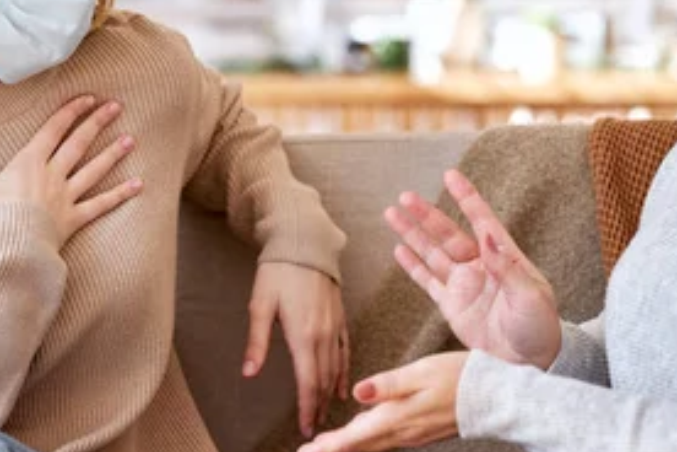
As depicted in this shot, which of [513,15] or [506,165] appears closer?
[506,165]

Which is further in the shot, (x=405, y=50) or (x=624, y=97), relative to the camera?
(x=405, y=50)

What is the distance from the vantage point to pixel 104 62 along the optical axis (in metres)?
1.87

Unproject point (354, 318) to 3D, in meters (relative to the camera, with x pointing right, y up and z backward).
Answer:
(0.02, -0.09, -2.01)

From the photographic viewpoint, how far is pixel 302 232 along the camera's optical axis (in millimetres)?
1863

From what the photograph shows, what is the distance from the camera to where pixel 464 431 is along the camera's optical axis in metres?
1.41

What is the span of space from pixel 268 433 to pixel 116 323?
1.01 feet

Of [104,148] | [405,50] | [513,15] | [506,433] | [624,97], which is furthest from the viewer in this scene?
[513,15]

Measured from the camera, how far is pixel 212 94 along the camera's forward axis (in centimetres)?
195

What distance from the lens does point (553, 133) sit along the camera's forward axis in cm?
199

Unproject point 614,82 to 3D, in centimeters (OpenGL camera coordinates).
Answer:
(52, 27, -365)

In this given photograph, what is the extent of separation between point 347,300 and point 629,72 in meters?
1.91

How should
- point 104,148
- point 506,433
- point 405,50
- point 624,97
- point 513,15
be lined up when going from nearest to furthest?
point 506,433 → point 104,148 → point 624,97 → point 405,50 → point 513,15

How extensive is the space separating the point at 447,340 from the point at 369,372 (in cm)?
9

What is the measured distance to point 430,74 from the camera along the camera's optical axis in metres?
4.36

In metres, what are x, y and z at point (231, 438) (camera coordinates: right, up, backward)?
(-0.11, -0.22, -2.01)

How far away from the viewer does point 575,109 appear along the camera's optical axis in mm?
3634

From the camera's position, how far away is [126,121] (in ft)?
6.06

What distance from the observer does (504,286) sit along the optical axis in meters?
1.60

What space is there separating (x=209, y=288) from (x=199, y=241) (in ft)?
0.16

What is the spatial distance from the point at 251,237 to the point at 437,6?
2.78 m

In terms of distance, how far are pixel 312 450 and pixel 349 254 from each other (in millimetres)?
625

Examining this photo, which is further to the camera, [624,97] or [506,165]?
[624,97]
